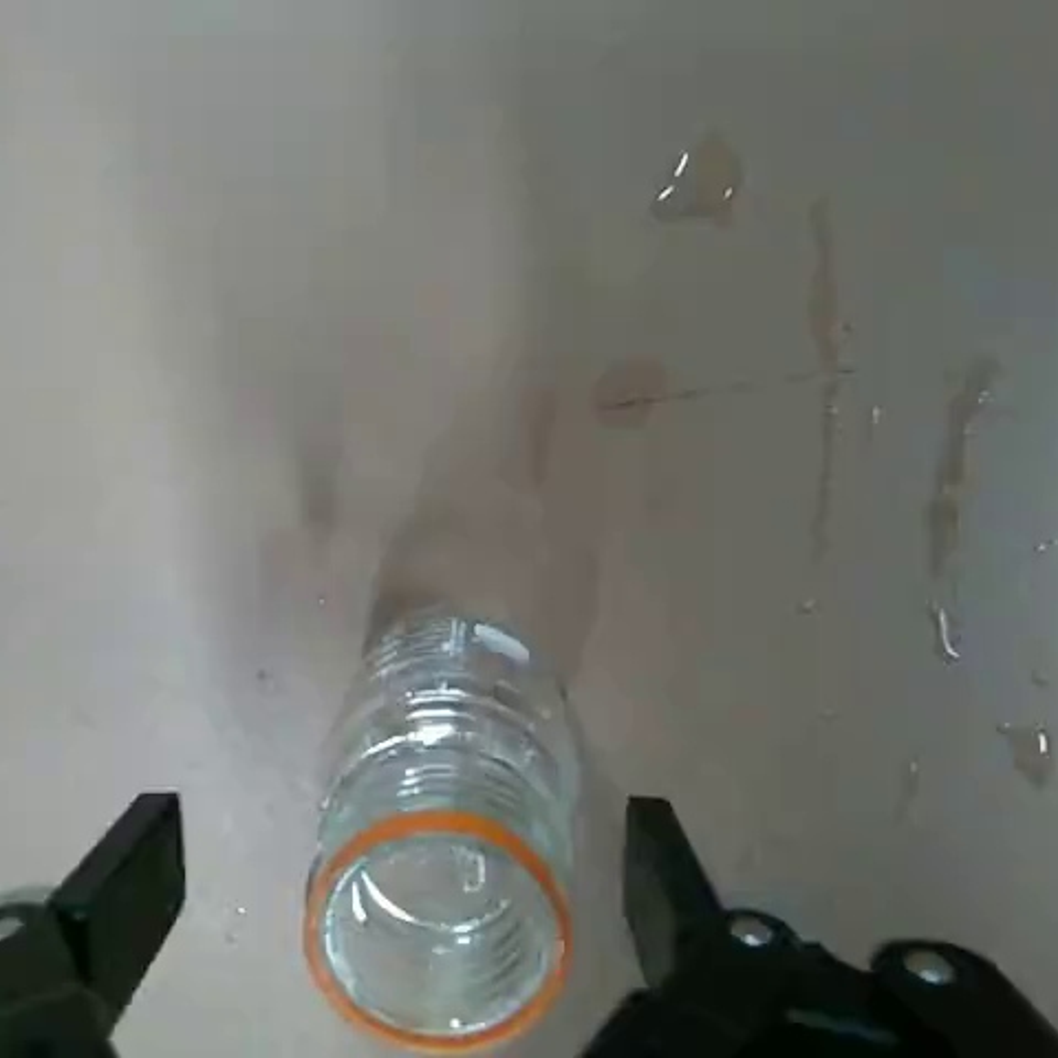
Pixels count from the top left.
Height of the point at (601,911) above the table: 0 cm
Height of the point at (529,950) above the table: 10 cm
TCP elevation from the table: 7 cm
